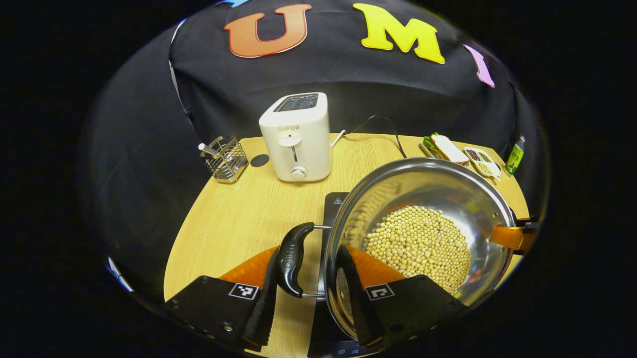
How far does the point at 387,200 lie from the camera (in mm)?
200

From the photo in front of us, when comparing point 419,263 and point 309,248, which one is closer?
point 419,263

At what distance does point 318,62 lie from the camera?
35.6 cm

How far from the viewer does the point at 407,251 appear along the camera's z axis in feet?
0.533

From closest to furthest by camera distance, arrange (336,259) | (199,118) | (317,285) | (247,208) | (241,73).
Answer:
(336,259) < (317,285) < (247,208) < (241,73) < (199,118)

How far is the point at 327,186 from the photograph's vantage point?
0.322 meters

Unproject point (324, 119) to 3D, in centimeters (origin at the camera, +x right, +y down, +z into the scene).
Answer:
(1.3, -11.6, 24.4)

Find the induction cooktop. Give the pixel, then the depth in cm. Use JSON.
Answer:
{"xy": [332, 209], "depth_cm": 22.8}

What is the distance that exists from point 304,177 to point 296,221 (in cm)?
9.8

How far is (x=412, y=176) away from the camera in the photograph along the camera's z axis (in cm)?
18.3

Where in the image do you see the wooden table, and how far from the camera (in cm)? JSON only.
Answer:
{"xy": [234, 224], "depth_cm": 26.4}

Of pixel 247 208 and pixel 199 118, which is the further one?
pixel 199 118

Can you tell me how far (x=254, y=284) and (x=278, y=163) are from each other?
0.248 m

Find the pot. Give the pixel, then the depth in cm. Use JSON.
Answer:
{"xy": [418, 238], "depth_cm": 17.2}

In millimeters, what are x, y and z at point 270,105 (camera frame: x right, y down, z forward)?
(-153, -290, 463)

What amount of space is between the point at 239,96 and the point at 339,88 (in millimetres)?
340

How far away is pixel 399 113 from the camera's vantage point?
0.467 m

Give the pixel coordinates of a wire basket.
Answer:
(225, 159)

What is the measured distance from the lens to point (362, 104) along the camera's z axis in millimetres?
458

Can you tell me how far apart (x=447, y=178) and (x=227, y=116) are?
67.0 centimetres

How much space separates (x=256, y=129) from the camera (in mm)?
533

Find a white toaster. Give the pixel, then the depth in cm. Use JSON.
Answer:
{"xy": [296, 136], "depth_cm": 24.4}
